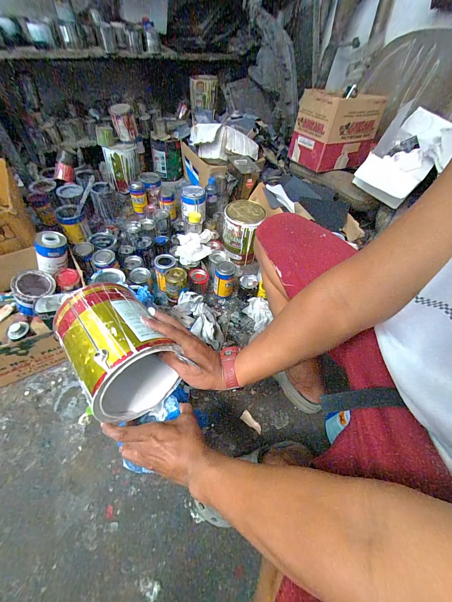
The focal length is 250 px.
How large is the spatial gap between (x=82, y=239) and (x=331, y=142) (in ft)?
3.755

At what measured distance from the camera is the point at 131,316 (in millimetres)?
426

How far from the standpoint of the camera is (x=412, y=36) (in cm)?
110.1

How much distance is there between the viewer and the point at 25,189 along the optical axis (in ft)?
3.545

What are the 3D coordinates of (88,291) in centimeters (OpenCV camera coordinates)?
(-25.4, -1.8, 46.1)

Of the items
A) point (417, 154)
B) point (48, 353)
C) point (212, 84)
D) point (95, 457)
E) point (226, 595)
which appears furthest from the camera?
point (212, 84)

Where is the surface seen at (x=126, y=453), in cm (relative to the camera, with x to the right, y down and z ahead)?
(-16.1, 24.7, 40.2)

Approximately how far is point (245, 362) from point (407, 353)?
0.226 meters

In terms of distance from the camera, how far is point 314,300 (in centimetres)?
33.9

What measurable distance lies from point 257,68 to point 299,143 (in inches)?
26.28

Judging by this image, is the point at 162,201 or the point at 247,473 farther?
the point at 162,201

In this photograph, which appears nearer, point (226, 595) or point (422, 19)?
point (226, 595)

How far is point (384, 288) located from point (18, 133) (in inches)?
57.57

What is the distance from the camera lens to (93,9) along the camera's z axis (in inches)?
42.39

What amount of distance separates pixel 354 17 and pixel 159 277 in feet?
5.215

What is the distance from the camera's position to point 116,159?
1209 millimetres

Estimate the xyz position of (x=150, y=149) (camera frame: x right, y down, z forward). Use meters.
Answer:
(-0.411, -0.821, 1.352)

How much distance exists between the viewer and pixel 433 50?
1.048 meters

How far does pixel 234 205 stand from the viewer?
97.4 cm

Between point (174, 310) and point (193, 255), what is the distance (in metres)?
0.255

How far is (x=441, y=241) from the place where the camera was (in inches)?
8.88

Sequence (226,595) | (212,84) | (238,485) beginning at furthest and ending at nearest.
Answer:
(212,84) → (226,595) → (238,485)

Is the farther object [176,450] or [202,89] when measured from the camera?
[202,89]
